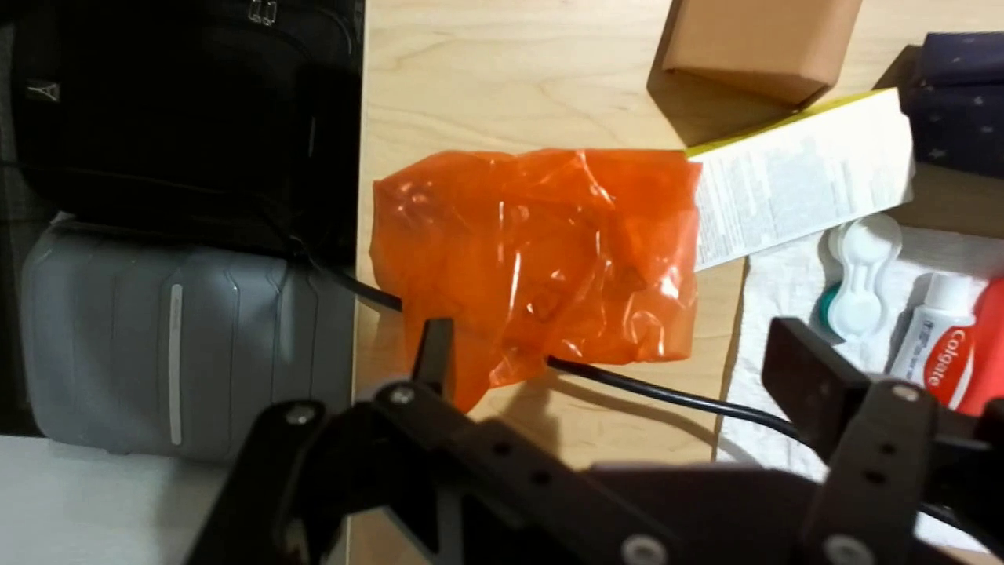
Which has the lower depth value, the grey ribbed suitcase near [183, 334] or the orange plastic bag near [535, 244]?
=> The orange plastic bag.
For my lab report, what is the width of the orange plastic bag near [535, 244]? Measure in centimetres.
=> 9.5 cm.
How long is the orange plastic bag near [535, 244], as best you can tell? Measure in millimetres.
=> 145 mm.
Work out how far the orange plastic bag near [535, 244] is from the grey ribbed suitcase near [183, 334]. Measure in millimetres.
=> 774 mm.
